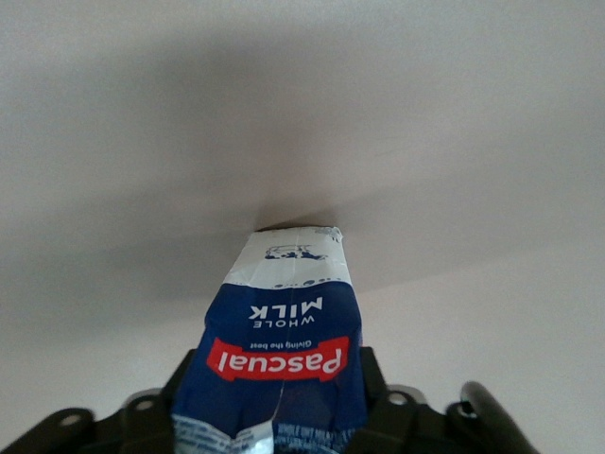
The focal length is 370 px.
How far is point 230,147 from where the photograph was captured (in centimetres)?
25.9

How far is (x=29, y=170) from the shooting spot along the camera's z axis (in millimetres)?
266

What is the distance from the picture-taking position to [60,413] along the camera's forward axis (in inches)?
4.04

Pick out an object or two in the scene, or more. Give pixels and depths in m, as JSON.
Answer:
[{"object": "carton", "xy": [284, 331], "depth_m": 0.164}]

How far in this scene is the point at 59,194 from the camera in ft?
0.907

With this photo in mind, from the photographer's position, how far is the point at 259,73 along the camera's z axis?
0.769ft

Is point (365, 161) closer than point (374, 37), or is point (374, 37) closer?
point (374, 37)

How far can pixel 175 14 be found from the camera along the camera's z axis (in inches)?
8.53

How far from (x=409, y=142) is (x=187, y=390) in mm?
212

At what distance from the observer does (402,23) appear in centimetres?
22.0

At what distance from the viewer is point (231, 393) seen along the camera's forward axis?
0.132 m

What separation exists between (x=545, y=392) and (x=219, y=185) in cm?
42.4

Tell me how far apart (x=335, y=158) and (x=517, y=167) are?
0.447ft

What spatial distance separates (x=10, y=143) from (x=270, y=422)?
0.881 feet

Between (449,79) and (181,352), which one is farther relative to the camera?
(181,352)

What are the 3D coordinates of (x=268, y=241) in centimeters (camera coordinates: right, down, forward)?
(-2.7, 1.0, 27.2)

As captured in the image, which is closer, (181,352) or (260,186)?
(260,186)

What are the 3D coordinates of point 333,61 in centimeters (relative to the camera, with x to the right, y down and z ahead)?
(1.8, -10.6, 23.1)
